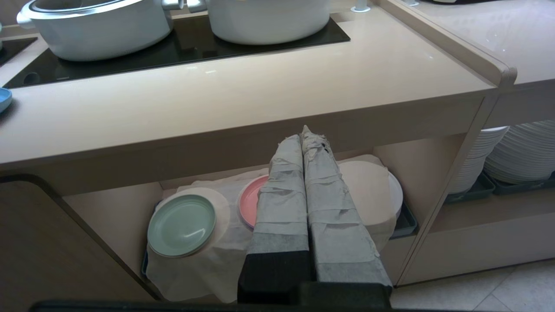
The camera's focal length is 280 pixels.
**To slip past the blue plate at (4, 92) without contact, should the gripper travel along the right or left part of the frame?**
Right.

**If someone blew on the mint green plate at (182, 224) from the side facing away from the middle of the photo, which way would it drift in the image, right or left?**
Right.

